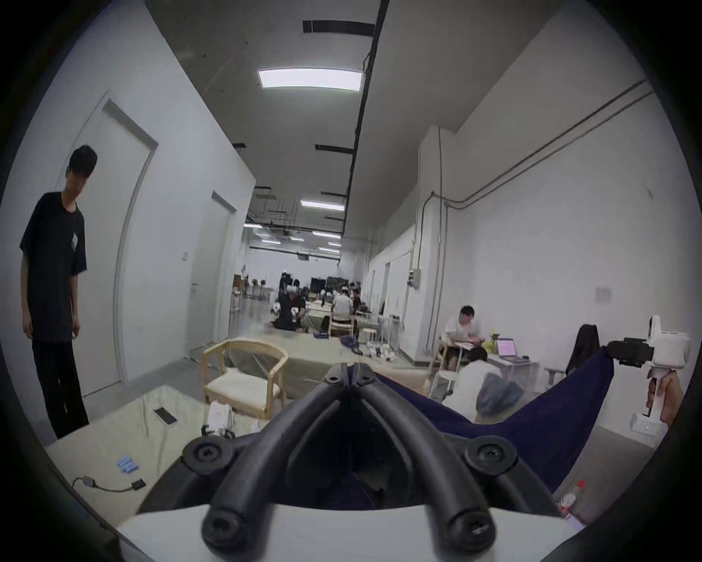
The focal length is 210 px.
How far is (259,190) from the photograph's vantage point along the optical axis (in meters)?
8.218

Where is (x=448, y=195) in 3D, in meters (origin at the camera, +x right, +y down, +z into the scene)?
(1.996, -1.784, 3.746)

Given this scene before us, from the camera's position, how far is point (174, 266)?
1810 mm

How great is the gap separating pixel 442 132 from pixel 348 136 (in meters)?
2.451

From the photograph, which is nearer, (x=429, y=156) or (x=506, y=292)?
(x=506, y=292)

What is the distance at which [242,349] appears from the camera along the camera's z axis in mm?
1475

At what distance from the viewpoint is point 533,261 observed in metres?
1.880

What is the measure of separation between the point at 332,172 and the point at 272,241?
133.68 inches

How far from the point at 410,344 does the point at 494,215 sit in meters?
2.828

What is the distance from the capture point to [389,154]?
5336 mm

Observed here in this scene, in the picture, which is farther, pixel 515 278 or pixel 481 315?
pixel 481 315

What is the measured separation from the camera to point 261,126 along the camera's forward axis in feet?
14.172

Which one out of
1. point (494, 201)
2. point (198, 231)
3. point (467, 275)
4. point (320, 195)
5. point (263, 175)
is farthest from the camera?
point (320, 195)

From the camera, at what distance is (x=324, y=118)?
409.4 cm

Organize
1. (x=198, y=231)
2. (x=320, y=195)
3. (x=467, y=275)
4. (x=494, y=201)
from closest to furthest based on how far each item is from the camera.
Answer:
(x=198, y=231) < (x=494, y=201) < (x=467, y=275) < (x=320, y=195)

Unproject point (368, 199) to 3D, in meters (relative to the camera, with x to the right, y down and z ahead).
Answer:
(0.722, -3.409, 8.162)

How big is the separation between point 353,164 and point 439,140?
221.3 centimetres

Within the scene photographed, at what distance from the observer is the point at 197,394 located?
4.723ft

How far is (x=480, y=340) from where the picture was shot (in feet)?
8.402

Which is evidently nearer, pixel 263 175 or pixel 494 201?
pixel 494 201

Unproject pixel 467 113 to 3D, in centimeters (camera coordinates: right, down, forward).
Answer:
(257.4, -372.5, 312.8)

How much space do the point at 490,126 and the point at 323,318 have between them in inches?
221.57

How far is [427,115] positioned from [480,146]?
4.921ft
